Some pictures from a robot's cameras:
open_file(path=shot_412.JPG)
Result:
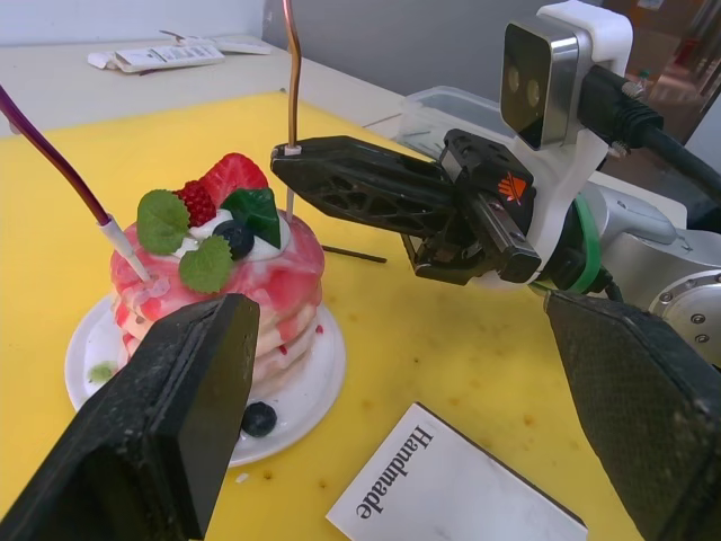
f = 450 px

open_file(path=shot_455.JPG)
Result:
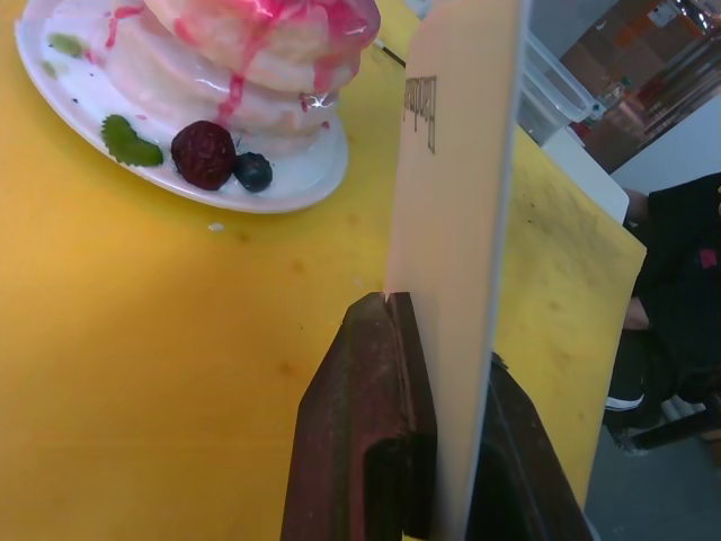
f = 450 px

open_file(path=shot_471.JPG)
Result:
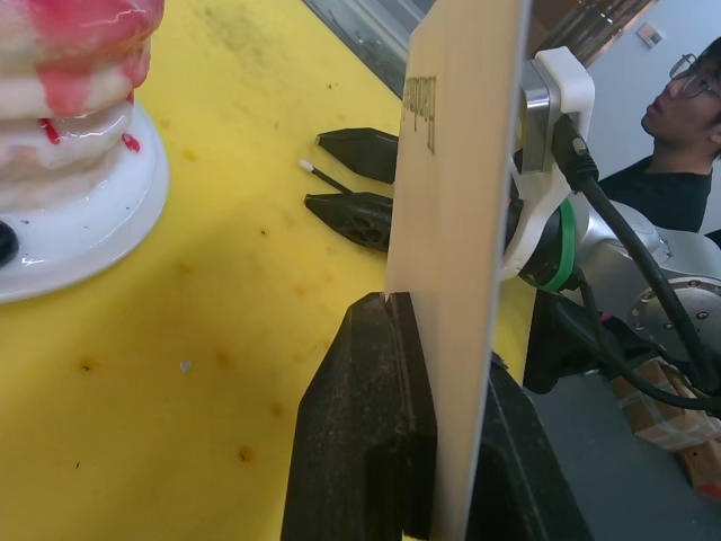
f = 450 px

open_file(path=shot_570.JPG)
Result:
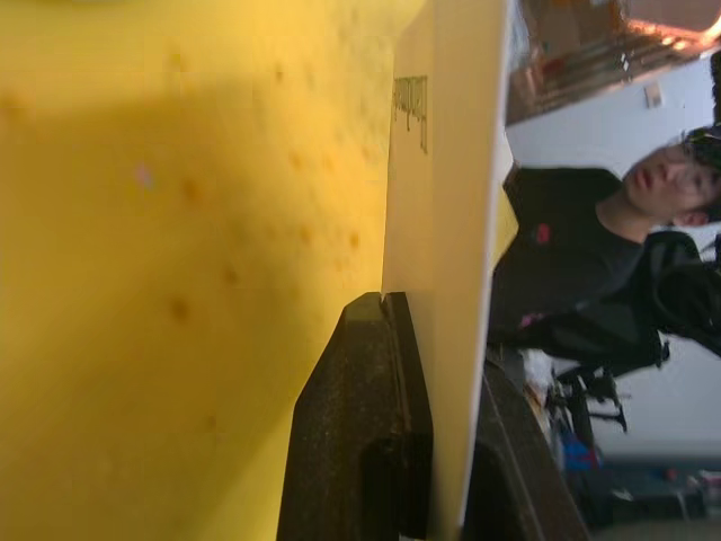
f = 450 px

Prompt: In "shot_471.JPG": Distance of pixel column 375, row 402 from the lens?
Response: 6.2 cm

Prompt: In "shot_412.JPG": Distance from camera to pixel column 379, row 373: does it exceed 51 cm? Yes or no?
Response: no

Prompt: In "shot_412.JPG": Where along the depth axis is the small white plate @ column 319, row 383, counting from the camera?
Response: 19.6 cm

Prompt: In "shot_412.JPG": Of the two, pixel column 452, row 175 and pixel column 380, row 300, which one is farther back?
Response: pixel column 380, row 300

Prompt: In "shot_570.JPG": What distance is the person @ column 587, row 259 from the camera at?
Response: 92.8 cm

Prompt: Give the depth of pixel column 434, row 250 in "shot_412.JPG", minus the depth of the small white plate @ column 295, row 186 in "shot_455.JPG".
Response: 3.2 cm

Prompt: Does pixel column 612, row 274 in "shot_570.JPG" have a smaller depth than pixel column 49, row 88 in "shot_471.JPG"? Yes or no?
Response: no

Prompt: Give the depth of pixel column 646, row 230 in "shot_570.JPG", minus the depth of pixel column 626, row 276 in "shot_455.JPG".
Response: 57.8 cm

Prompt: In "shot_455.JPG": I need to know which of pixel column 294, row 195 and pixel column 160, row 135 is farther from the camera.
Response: pixel column 294, row 195

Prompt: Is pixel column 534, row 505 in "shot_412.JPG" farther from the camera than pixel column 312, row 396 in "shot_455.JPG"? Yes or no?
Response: yes

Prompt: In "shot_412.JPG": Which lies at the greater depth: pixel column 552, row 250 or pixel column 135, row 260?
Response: pixel column 552, row 250

